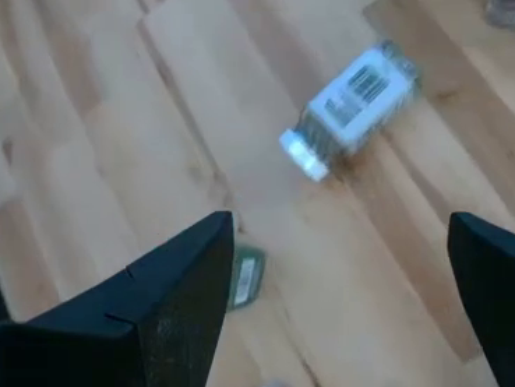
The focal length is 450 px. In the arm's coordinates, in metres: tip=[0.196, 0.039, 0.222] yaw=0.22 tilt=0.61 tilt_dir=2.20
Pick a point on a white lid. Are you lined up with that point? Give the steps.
White lid: at (297, 150)
Where the gripper would land, going straight down: (400, 236)
Offset right in the picture ≈ -0.067 m
Offset up in the picture ≈ 0.060 m
Picture right, in the arm's axes = (cos(yaw), sin(yaw)) = (cos(0.22), sin(0.22)) = (0.976, 0.218)
Picture up, in the arm's axes = (-sin(yaw), cos(yaw)) = (-0.218, 0.976)
Move = offset right * picture right + offset up * picture up = -0.067 * (0.976, 0.218) + 0.060 * (-0.218, 0.976) = (-0.078, 0.044) m
New position = tip + move = (0.196, 0.039) + (-0.078, 0.044) = (0.118, 0.083) m
Distance to move = sqrt((-0.078)^2 + 0.044^2) = 0.090 m
Lined up (within 0.02 m)? 0.090 >= 0.02, so no
